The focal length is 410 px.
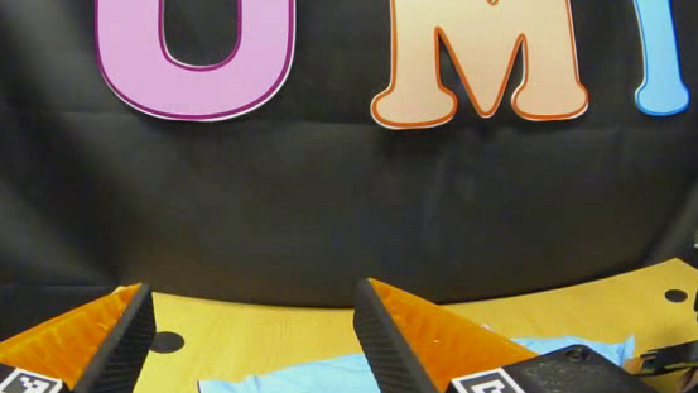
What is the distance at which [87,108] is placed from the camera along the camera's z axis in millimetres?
436

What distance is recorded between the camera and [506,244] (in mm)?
560

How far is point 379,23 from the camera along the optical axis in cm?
44.9

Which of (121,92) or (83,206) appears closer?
(121,92)

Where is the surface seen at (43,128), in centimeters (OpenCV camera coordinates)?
(-42.2, -9.0, 43.7)

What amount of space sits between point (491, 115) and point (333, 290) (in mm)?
341

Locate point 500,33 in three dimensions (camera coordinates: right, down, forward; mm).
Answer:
(210, -225, 465)

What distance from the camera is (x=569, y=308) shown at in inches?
21.43

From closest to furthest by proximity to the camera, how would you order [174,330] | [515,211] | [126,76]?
[126,76] → [174,330] → [515,211]

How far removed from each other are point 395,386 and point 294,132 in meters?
0.41

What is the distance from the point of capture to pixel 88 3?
1.294ft

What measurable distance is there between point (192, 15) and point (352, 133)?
26.2 cm

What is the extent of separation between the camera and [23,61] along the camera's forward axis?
400 mm

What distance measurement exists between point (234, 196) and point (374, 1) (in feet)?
1.08

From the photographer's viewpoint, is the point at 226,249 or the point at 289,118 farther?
the point at 226,249

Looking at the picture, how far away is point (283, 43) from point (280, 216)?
0.809ft

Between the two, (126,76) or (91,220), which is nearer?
(126,76)

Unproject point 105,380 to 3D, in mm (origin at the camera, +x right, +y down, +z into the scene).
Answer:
(-58, 60, 82)

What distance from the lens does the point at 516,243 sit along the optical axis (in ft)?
1.83

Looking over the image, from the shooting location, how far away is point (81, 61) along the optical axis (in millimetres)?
415

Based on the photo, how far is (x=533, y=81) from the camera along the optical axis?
0.48 metres

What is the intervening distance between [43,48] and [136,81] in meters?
0.17

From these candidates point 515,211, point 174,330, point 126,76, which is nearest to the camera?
point 126,76
